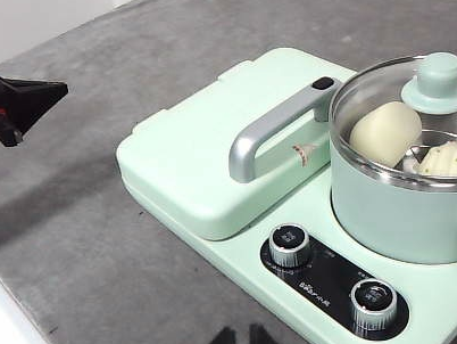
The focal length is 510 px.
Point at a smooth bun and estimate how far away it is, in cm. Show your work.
Location: (384, 132)
Endpoints: (366, 115), (406, 149)
Span in the image = √((406 − 366)² + (149 − 115)²) = 52 px
Physical span ≈ 4.3 cm
Distance from the camera = focal length × physical span / span in the image = 510 × 4.3 / 52 = 42.2 cm
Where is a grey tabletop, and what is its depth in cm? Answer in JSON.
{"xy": [152, 292], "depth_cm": 49.0}
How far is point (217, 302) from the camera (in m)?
0.472
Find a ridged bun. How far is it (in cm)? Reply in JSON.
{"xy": [455, 158], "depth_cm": 38.2}
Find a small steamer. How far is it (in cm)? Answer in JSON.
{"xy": [435, 193], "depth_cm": 35.3}
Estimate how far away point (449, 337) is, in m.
0.367
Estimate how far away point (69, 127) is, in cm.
70.1
